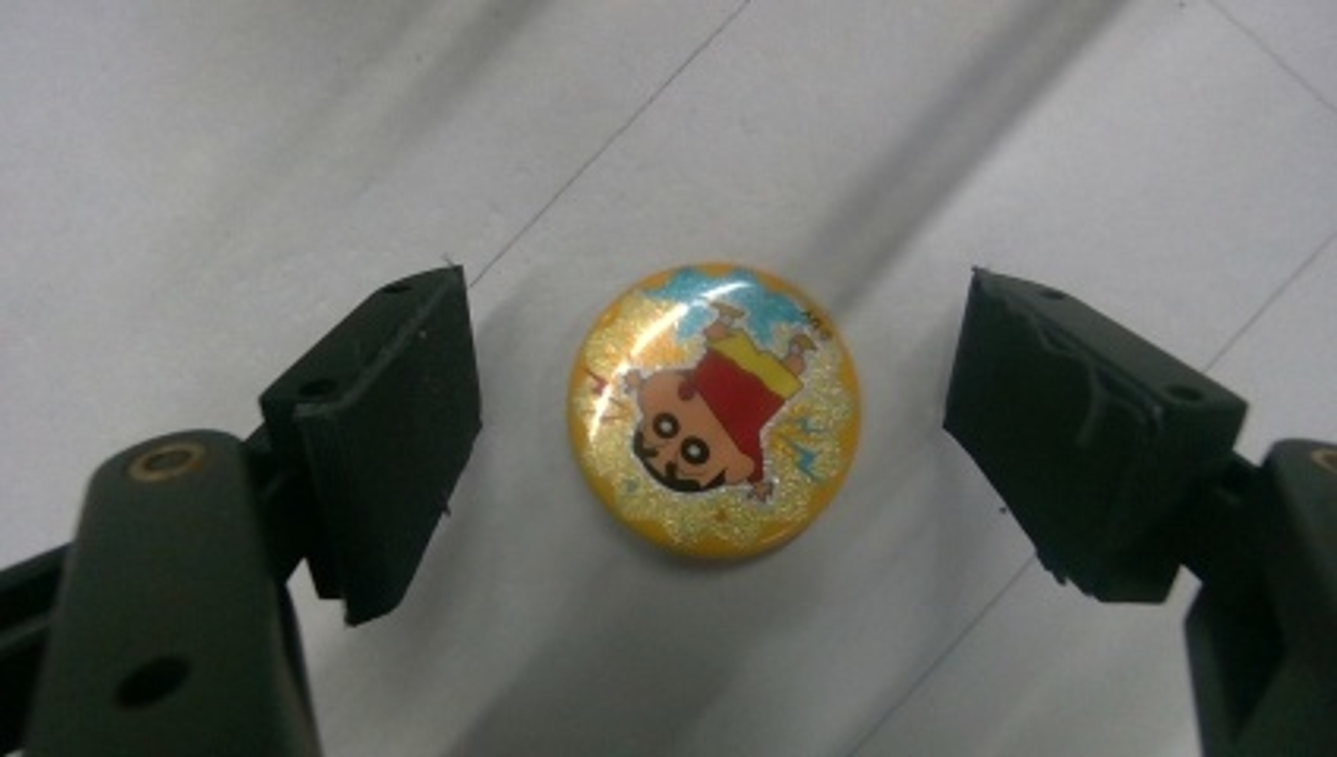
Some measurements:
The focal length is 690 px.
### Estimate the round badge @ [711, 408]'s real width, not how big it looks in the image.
About 0.043 meters.

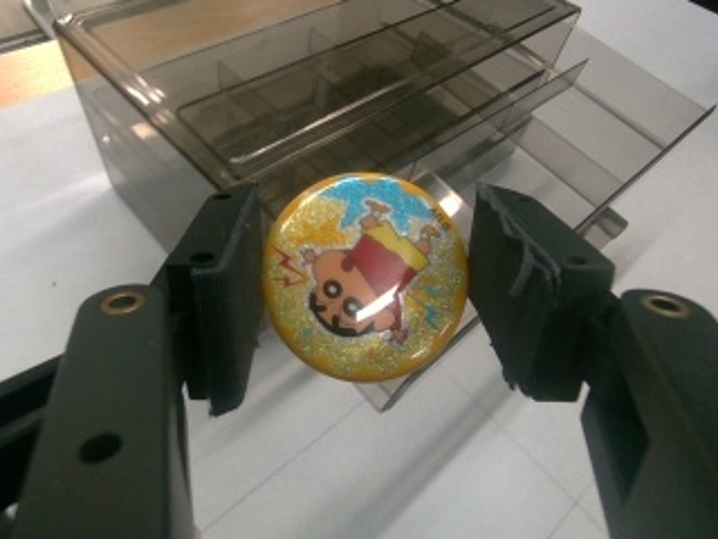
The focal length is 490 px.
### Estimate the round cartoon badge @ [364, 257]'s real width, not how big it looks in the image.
About 0.040 meters.

